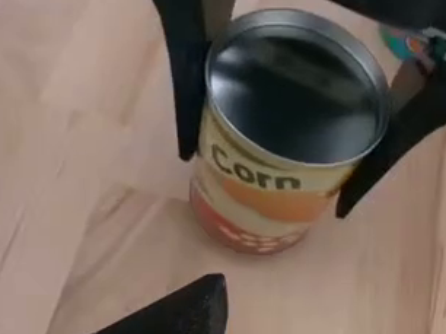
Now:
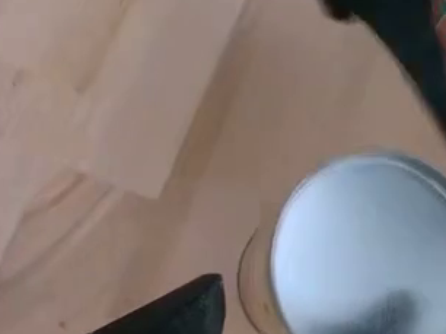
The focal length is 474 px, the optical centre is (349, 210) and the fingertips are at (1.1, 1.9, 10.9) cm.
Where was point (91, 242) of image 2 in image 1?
[143, 241]
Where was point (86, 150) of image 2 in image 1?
[132, 169]
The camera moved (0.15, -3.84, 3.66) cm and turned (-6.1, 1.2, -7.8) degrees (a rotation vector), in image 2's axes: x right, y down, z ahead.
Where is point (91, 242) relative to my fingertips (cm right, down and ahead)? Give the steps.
Same point in image 1: (143, 241)
Lens distortion: small
Corrected for the turn = (143, 241) rotated by (6.1, -1.2, 7.8) degrees = (132, 161)
Parallax in y = 161 − 242 = -81 px
Pixels from centre = 161 − 210 = -49 px
Depth = (focal length × move down − pixels from centre × move ahead) ÷ parallax = (474 × (-3.84) − (-49) × 3.66) ÷ (-81) = (-1820.16 − (-179.34)) ÷ (-81) = -1640.82 ÷ (-81) = 20.3 cm
Right of the camera = (x − centre x) × depth ÷ focal length = (91 − 349) × 20.3 ÷ 474 = -11.0 cm
Down from the camera = (y − centre y) × depth ÷ focal length = (242 − 210) × 20.3 ÷ 474 = 1.4 cm
From the fingertips = (right, down, depth) − fingertips = (-11.0, 1.4, 20.3) − (1.1, 1.9, 10.9) = (-12.1, -0.5, 9.4) cm
Would closing now pinch that exact spot? no
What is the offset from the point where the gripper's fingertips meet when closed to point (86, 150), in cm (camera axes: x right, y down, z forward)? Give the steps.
Same point in image 1: (132, 169)
Lens distortion: small
Corrected for the turn = (132, 169) rotated by (6.1, -1.2, 7.8) degrees = (127, 86)
Parallax in y = 86 − 150 = -64 px
Pixels from centre = 86 − 210 = -124 px
Depth = (focal length × move down − pixels from centre × move ahead) ÷ parallax = (474 × (-3.84) − (-124) × 3.66) ÷ (-64) = (-1820.16 − (-453.84)) ÷ (-64) = -1366.32 ÷ (-64) = 21.3 cm
Right of the camera = (x − centre x) × depth ÷ focal length = (86 − 349) × 21.3 ÷ 474 = -11.8 cm
Down from the camera = (y − centre y) × depth ÷ focal length = (150 − 210) × 21.3 ÷ 474 = -2.7 cm
From the fingertips = (right, down, depth) − fingertips = (-11.8, -2.7, 21.3) − (1.1, 1.9, 10.9) = (-12.9, -4.6, 10.4) cm
Would closing now pinch that exact spot? no
